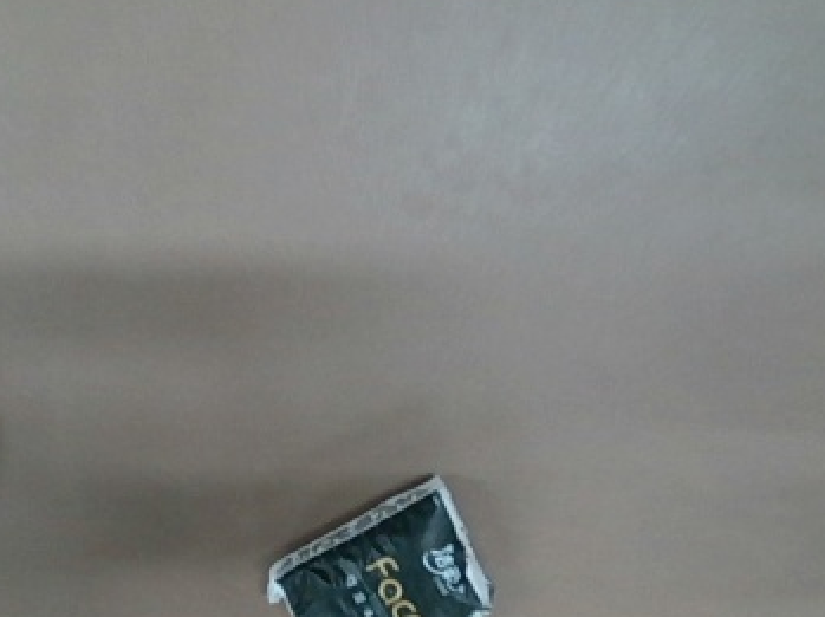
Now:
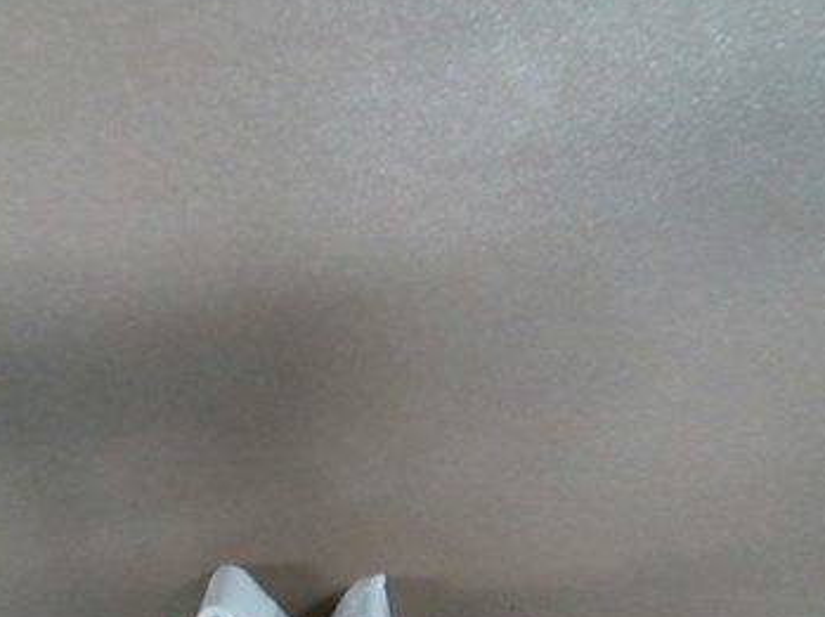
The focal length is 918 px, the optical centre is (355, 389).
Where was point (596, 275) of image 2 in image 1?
[70, 271]
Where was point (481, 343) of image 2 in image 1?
[17, 289]
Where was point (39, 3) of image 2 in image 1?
out of view
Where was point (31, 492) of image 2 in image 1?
out of view
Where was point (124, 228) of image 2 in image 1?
out of view
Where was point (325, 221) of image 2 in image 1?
out of view
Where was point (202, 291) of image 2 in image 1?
out of view
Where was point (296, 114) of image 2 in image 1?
out of view
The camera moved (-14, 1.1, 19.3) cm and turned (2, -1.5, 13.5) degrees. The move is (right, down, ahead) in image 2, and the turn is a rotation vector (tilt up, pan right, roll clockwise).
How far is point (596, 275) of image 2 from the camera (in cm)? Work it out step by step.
Same point in image 1: (70, 271)
Lens distortion: small
With the camera's turn undone = (70, 271) rotated by (-2, 1.5, -13.5) degrees = (81, 370)
Shift in x = 81 − 596 = -515 px
Pixels from centre = 81 − 355 = -274 px
Depth = (focal length × move right − pixels from centre × move ahead) ÷ shift = (918 × (-14) − (-274) × 19.3) ÷ (-515) = (-12852 − (-5288.2)) ÷ (-515) = -7563.8 ÷ (-515) = 14.7 cm
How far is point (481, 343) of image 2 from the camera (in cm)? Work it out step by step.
Same point in image 1: (17, 289)
Lens distortion: small
With the camera's turn undone = (17, 289) rotated by (-2, 1.5, -13.5) degrees = (34, 400)
Shift in x = 34 − 481 = -447 px
Pixels from centre = 34 − 355 = -321 px
Depth = (focal length × move right − pixels from centre × move ahead) ÷ shift = (918 × (-14) − (-321) × 19.3) ÷ (-447) = (-12852 − (-6195.3)) ÷ (-447) = -6656.7 ÷ (-447) = 14.9 cm
